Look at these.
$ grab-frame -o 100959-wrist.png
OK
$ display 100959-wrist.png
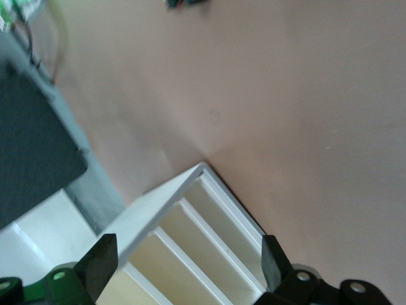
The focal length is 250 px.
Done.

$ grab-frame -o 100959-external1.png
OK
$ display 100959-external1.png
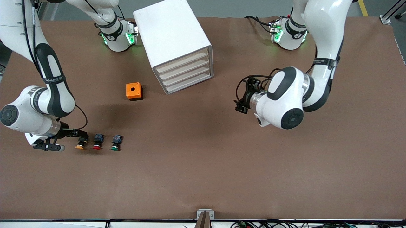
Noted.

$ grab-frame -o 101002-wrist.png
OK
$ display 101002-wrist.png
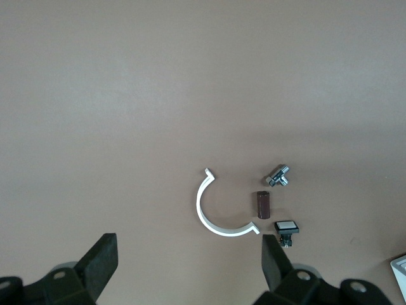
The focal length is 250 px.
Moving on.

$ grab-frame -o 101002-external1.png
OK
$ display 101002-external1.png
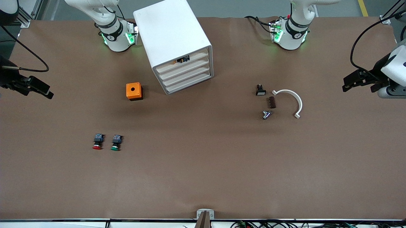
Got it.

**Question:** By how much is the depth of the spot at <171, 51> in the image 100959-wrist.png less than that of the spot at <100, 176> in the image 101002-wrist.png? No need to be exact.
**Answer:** 21 cm.

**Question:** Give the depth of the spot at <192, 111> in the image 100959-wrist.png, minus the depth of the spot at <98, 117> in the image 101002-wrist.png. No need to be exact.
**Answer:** -14 cm.

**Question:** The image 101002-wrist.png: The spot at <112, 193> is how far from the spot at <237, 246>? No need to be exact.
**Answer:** ~34 cm.

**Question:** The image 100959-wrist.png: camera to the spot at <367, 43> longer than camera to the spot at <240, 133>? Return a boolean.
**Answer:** False

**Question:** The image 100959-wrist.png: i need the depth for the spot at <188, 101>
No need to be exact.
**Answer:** ~42 cm.

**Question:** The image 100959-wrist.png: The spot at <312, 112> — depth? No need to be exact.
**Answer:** ~31 cm.

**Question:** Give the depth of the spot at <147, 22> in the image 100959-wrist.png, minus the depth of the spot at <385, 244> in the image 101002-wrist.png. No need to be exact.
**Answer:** -24 cm.

